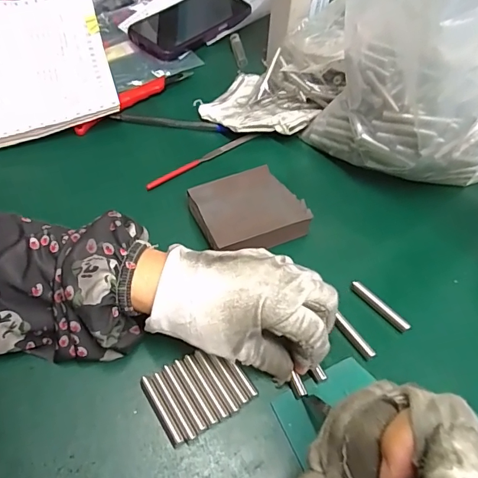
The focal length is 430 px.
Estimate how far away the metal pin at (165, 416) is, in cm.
27.0
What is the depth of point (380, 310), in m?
0.31
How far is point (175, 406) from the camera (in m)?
0.27
